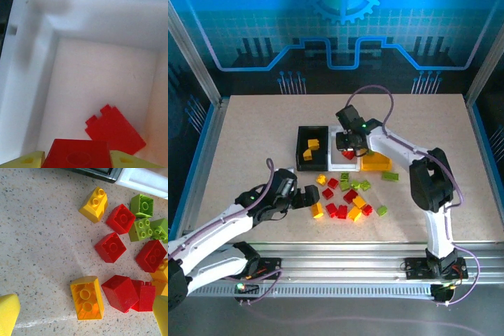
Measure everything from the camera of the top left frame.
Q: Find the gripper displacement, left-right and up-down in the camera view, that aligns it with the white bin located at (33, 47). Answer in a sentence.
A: To aim the arm at the white bin located at (33, 47), jog it 1.3 in to the left and 1.6 in up.
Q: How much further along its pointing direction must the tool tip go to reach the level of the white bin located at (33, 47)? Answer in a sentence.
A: Looking down the gripper's axis, the fingertips are behind the white bin located at (33, 47) by 2.7 in.
